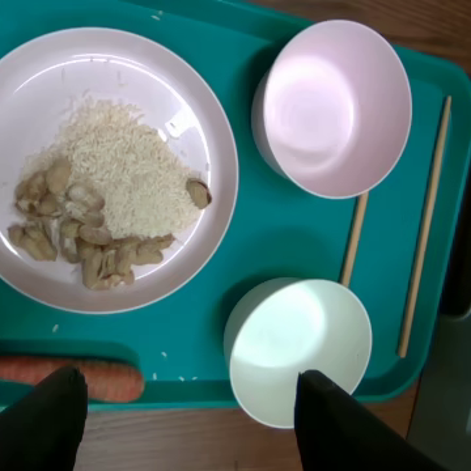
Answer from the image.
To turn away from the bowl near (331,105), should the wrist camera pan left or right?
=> left
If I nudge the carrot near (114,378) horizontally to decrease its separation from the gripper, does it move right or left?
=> right
